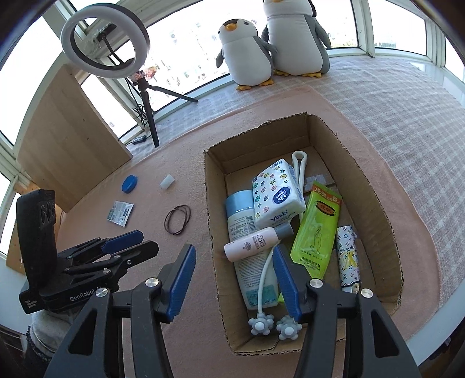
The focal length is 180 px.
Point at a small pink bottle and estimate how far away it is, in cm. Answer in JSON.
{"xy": [253, 244], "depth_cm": 17.2}
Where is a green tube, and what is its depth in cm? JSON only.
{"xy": [320, 230], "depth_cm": 17.1}
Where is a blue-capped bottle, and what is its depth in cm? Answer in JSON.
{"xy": [240, 209], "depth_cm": 21.7}
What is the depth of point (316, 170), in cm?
23.4
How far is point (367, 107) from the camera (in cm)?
26.2
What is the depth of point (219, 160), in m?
0.270
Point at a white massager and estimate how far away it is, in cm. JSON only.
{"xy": [261, 323], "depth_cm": 13.4}
